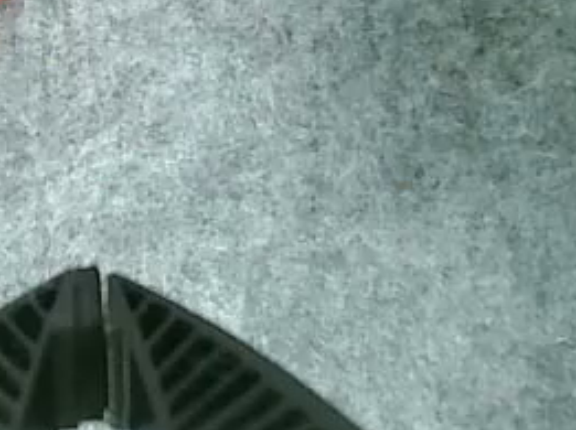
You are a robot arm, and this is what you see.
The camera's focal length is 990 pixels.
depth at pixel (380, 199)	21.8 centimetres
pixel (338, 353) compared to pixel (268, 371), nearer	Pixel (268, 371)
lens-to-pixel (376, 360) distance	21.9 centimetres
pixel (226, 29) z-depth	21.5 centimetres
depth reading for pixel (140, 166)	21.7 centimetres
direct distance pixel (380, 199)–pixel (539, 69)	4.3 centimetres
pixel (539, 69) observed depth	21.5 centimetres
